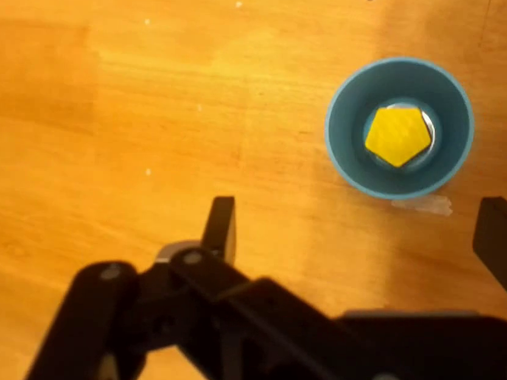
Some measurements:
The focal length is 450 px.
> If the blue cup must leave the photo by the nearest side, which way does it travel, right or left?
Right.
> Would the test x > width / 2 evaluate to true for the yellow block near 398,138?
Yes.
